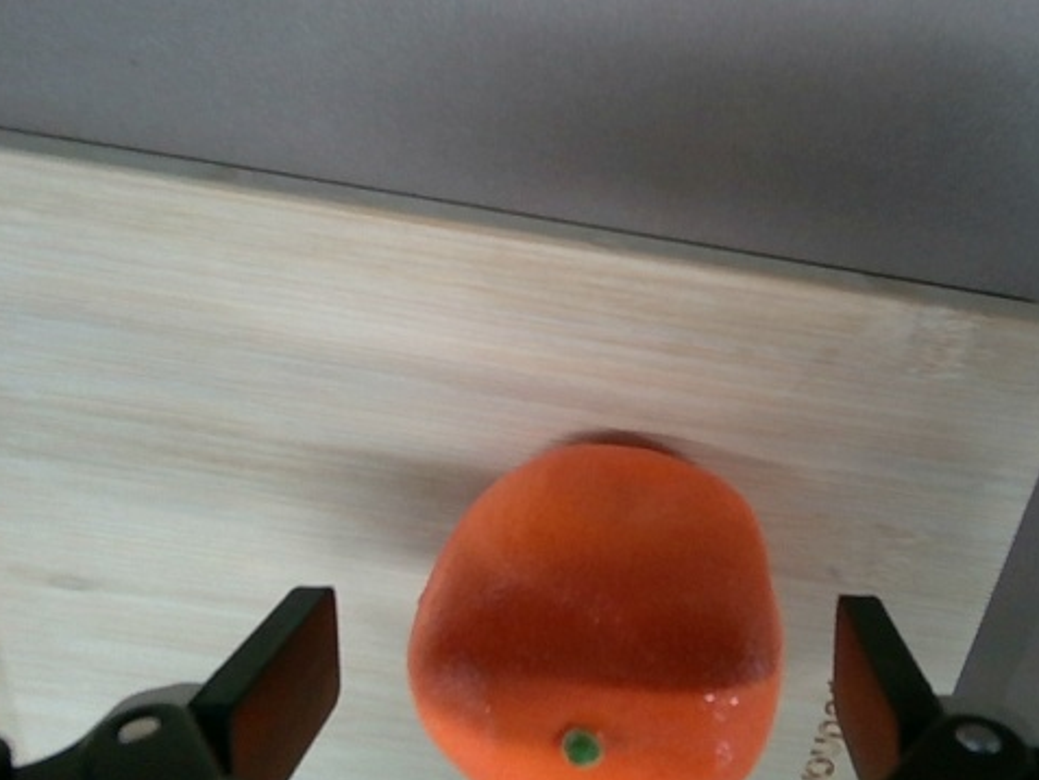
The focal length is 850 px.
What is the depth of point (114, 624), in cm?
21.2
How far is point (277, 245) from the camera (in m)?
0.174
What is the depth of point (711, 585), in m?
0.150
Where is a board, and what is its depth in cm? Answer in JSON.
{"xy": [266, 356], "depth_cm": 18.3}
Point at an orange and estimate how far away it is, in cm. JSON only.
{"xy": [593, 626], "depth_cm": 14.4}
